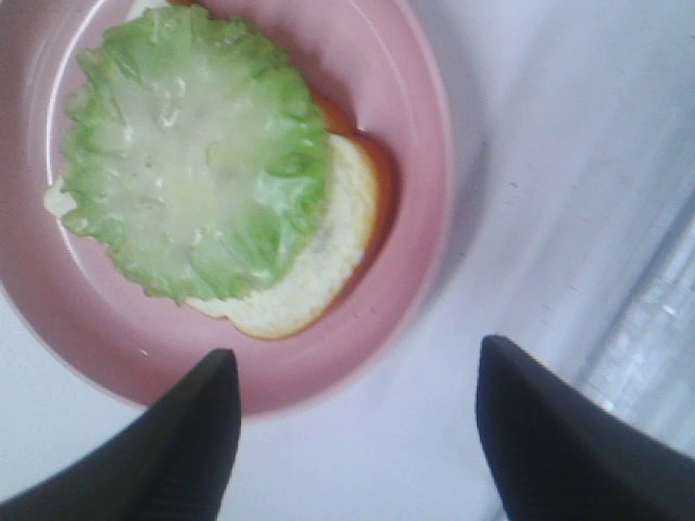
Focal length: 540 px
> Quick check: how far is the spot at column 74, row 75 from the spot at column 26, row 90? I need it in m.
0.020 m
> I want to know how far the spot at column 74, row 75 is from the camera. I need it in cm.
23.3 cm
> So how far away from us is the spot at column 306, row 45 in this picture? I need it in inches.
8.2 in
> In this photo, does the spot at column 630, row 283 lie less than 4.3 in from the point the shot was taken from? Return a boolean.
false
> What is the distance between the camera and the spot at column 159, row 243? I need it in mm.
218 mm
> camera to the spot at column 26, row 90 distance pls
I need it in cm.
23.1 cm
